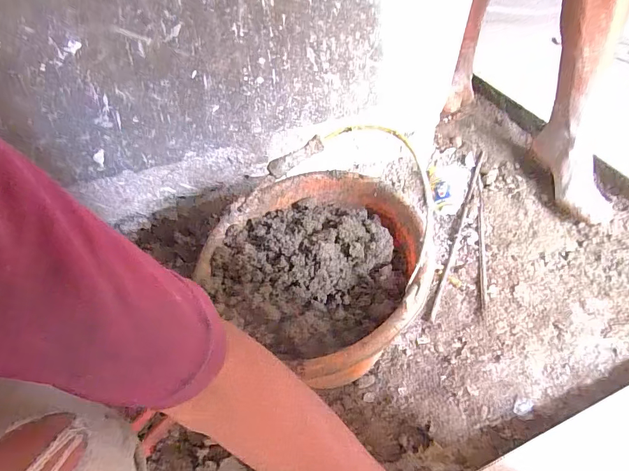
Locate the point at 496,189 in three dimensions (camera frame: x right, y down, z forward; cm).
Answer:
(38.7, -9.8, 80.7)

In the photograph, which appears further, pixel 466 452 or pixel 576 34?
pixel 576 34

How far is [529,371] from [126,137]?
67.1 cm

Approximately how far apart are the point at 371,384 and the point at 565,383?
0.896 ft

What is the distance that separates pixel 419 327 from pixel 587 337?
10.01 inches

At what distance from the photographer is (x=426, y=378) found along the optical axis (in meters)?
0.539

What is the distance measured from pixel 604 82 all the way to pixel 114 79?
1205mm

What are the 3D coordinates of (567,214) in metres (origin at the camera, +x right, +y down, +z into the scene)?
(0.503, -0.041, 0.753)

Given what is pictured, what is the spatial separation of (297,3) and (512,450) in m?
0.641

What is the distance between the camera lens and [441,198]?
756 mm

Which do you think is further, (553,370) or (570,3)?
(570,3)

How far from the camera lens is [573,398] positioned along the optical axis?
515 mm

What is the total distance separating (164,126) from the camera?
1.855 feet

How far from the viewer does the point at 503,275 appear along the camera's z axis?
65.9cm

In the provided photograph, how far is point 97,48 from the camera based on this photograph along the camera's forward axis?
0.470 metres

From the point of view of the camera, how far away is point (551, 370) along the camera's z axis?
1.783 feet

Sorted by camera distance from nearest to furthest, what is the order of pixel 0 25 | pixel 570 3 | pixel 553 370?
pixel 0 25
pixel 553 370
pixel 570 3

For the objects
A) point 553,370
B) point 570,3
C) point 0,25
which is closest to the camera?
point 0,25

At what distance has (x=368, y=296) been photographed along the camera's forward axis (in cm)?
42.7

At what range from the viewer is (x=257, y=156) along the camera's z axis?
2.148 ft

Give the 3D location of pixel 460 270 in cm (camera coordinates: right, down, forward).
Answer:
(25.6, 6.1, 66.5)

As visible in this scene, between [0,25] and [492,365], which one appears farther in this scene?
[492,365]

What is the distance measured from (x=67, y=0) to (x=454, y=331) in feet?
2.174
